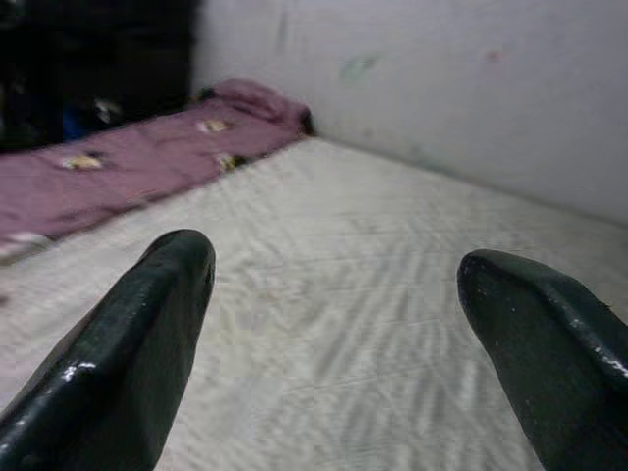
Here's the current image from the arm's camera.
Depth estimate for pixel 245,175, please.
[A] 0.675 meters [B] 1.101 meters [C] 1.796 meters [D] 2.930 meters
Answer: [B] 1.101 meters
Would you say pixel 363,214 lies more than 0.4 meters from where the camera is?
[A] No [B] Yes
Answer: [B] Yes
Can you tell how far pixel 498,300 is from the camera?
[A] 0.057 meters [B] 0.086 meters
Answer: [B] 0.086 meters
What depth does the camera see pixel 369,364 at?
[A] 2.612 meters [B] 0.273 meters [C] 0.580 meters [D] 1.230 meters
Answer: [C] 0.580 meters
Guess how far pixel 324,321 is from the lens.
[A] 0.165 meters [B] 1.268 meters [C] 0.643 meters [D] 0.326 meters
Answer: [C] 0.643 meters
Quick sanity check: pixel 300,245 more than 1.7 meters out from the camera?
[A] Yes [B] No
Answer: [B] No
